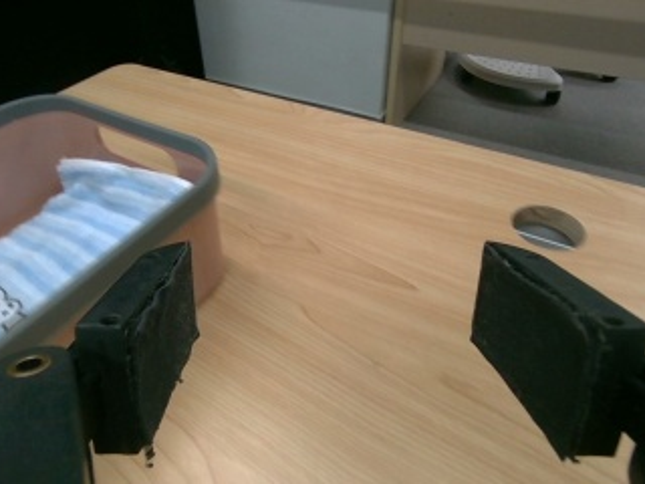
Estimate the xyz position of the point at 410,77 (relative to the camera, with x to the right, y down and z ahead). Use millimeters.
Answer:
(295, -557, 1500)

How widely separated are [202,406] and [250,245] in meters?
0.12

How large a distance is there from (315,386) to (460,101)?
1633 millimetres

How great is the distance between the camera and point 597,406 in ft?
0.23

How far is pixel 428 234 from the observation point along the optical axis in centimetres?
32.0

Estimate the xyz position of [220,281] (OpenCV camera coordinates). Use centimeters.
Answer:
(-6.7, 2.6, 28.5)

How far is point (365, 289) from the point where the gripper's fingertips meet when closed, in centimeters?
17.4

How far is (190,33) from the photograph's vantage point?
1460mm

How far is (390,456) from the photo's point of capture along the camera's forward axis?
209 mm

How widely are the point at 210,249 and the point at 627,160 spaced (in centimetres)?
150.3

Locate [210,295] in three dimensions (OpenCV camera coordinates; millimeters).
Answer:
(-73, 35, 281)

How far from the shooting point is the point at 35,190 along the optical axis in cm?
32.6

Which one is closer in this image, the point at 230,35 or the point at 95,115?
the point at 95,115

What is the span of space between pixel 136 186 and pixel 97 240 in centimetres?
4.4

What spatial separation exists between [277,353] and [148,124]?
16.4 cm

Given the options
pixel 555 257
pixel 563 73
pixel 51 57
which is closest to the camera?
pixel 555 257

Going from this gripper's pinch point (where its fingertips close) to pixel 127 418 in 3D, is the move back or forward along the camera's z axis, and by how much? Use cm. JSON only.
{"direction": "back", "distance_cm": 4.7}

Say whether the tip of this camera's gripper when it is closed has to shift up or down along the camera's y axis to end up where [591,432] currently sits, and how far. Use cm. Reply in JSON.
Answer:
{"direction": "down", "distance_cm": 2.2}

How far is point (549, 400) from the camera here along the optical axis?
0.260ft

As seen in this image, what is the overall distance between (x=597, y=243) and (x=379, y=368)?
7.35 inches

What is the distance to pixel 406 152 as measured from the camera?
1.315 feet

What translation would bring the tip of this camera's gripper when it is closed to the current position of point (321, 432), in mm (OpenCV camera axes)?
(-3, 86, 104)

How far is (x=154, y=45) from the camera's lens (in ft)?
4.59

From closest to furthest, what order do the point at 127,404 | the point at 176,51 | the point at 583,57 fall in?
the point at 127,404 → the point at 583,57 → the point at 176,51

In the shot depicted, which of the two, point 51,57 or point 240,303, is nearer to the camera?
point 240,303

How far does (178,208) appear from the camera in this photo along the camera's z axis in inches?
8.42
